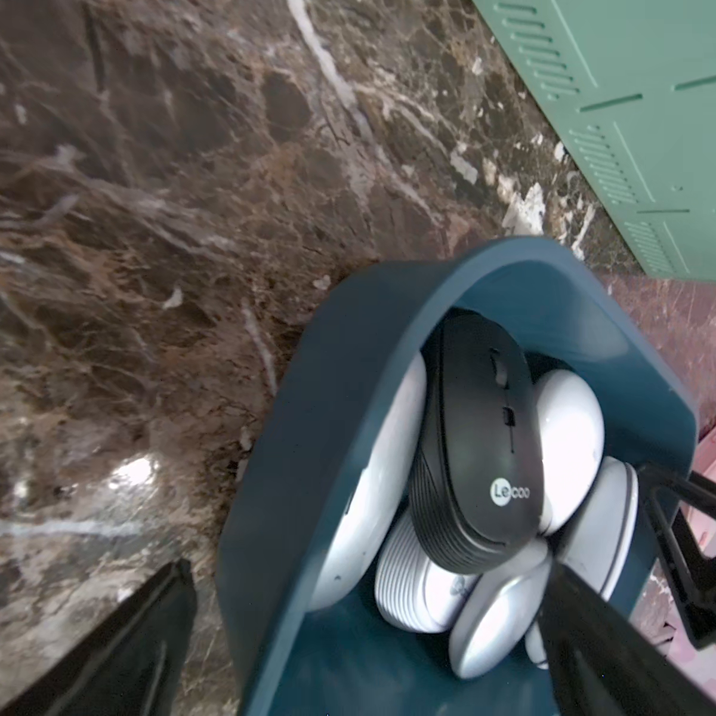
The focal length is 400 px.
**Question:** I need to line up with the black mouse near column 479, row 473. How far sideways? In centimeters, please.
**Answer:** right 4.0

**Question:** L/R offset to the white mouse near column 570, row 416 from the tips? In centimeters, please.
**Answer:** right 9.8

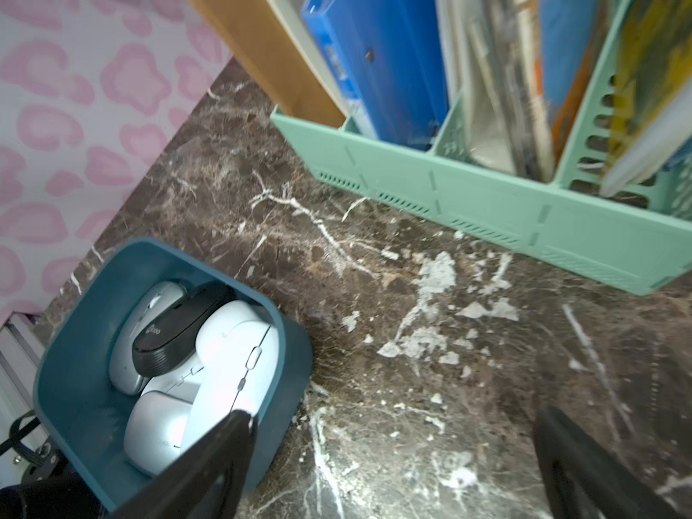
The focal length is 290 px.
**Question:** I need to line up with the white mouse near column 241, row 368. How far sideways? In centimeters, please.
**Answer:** left 11.1

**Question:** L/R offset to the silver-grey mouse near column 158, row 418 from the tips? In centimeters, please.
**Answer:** left 18.8

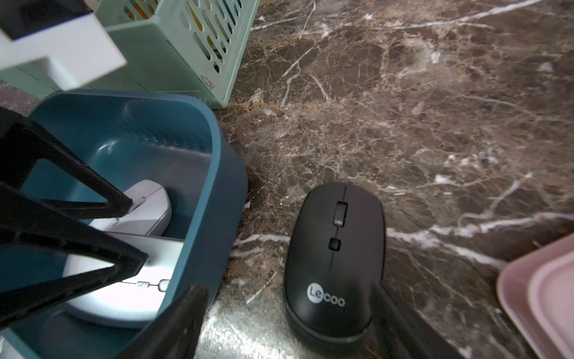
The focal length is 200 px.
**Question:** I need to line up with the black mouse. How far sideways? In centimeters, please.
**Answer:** right 2.9

